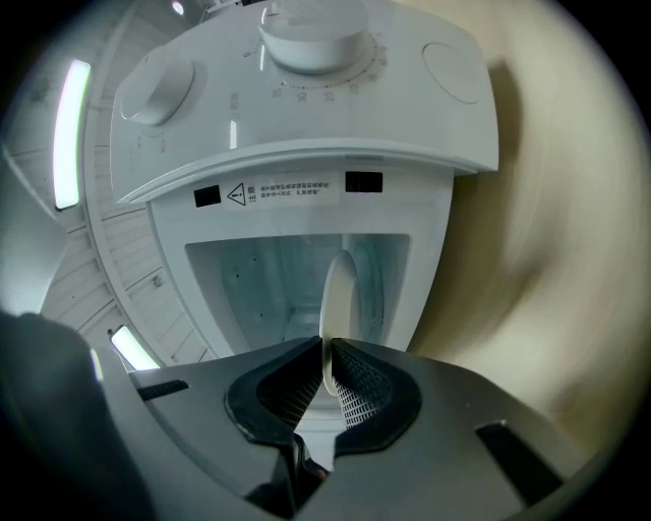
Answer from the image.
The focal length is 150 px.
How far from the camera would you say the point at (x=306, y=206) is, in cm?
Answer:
9.3 cm
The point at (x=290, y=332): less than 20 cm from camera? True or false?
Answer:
false
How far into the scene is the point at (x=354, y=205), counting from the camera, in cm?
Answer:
9.3 cm
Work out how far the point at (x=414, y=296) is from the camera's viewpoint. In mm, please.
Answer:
122 mm
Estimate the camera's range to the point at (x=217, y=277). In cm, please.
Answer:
14.1 cm
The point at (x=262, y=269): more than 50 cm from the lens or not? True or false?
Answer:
false
